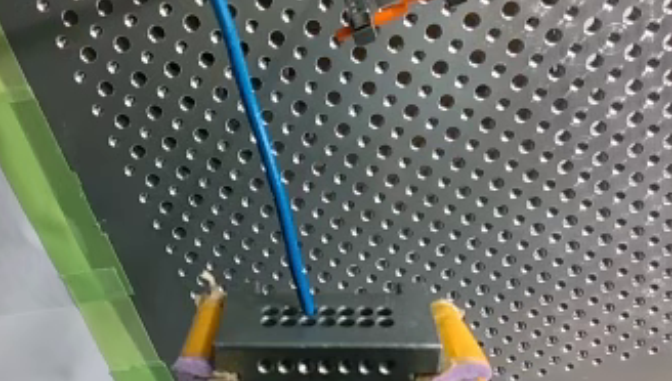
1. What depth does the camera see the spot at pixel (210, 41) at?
33.3 cm
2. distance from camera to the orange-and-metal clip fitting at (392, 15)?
16.9 cm
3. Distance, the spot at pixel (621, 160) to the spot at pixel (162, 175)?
27.4 cm
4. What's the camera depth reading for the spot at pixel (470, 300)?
42.7 cm
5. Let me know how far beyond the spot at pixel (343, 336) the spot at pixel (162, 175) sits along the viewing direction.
26.3 cm
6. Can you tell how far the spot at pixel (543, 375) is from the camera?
46.1 cm
